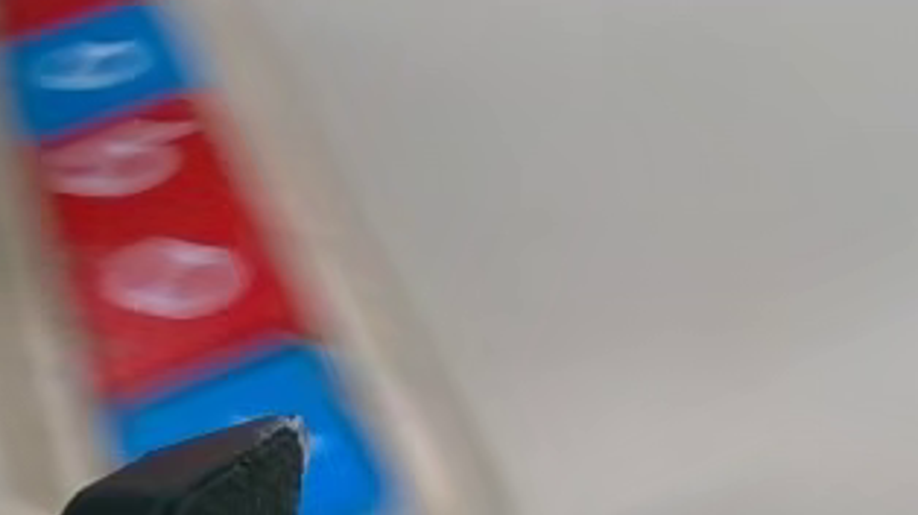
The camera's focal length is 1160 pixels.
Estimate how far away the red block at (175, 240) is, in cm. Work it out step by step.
True span ≈ 2.9 cm
Endpoints: (69, 275), (253, 216)
Span in pixels = √((253 - 69)² + (275 - 216)²) = 193 px
Depth = focal length · true span / span in pixels = 1160 · 2.9 / 193 = 17.4 cm
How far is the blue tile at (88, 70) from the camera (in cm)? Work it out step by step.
True span ≈ 3.1 cm
Endpoints: (9, 98), (174, 40)
Span in pixels = √((174 - 9)² + (98 - 40)²) = 175 px
Depth = focal length · true span / span in pixels = 1160 · 3.1 / 175 = 20.5 cm
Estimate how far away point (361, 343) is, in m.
0.170
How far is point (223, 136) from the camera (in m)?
0.199
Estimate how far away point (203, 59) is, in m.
0.213
